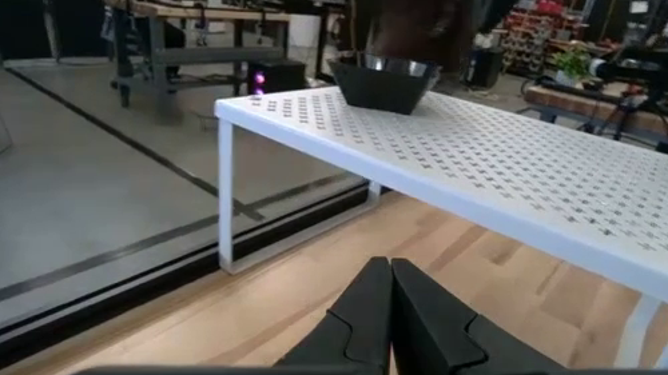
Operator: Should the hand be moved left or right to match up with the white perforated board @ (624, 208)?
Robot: Right
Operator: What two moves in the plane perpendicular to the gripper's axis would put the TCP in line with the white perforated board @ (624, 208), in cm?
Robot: 12.9 cm right / 2.2 cm down
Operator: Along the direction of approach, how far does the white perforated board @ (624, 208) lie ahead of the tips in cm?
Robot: 11.4 cm
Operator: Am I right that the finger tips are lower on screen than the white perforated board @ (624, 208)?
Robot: Yes
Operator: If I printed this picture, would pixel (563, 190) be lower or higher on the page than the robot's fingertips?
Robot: Higher
